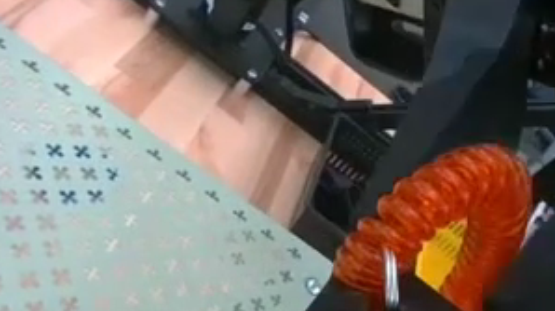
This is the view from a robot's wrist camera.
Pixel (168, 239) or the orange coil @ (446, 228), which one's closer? Looks like the orange coil @ (446, 228).
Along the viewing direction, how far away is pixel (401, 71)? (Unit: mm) Roughly 205 mm.
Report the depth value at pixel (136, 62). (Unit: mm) I'd estimate 545 mm.
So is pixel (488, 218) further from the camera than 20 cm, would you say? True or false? False
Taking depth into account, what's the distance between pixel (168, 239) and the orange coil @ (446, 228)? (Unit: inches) It's about 6.5 in.
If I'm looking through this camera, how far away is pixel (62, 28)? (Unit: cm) Close to 51.6 cm.
